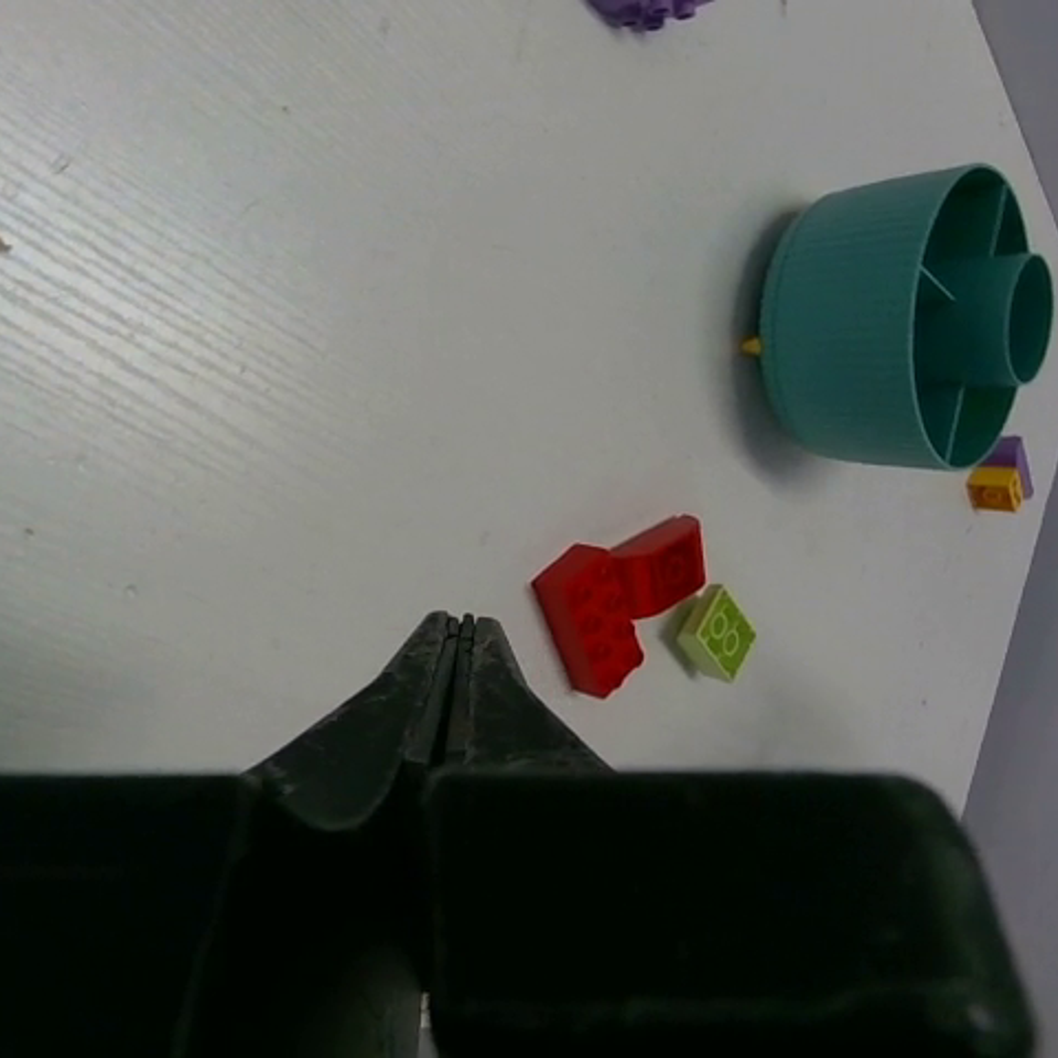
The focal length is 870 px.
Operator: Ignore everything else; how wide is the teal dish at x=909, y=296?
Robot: 14.5 centimetres
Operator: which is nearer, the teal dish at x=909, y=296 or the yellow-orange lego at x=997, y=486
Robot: The teal dish
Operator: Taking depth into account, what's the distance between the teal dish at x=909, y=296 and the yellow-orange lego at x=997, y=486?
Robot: 37.3 centimetres
